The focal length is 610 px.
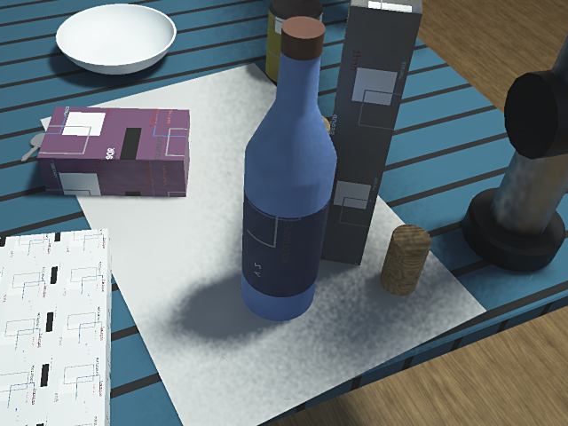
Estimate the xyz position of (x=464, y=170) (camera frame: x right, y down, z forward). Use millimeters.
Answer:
(230, -54, 793)

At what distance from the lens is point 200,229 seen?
691 millimetres

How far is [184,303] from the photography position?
62.0 centimetres

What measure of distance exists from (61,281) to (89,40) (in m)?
0.489

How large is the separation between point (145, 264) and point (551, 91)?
1.397 ft

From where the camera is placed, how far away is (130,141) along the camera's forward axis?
699mm

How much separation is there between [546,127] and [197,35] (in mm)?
602

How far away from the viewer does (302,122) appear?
1.510ft

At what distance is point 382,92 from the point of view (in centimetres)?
51.1

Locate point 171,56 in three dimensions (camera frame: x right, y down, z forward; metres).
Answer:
(-0.173, -0.241, 0.936)

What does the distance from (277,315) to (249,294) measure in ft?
0.113

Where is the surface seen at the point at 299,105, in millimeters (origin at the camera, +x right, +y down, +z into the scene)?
(11, -79, 451)

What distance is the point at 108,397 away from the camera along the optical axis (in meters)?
0.533

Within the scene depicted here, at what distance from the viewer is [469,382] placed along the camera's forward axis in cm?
159.2

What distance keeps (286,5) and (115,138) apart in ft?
1.019

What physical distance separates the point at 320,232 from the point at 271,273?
0.199 ft

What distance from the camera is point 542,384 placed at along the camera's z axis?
1.602 m

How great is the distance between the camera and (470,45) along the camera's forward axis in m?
2.756
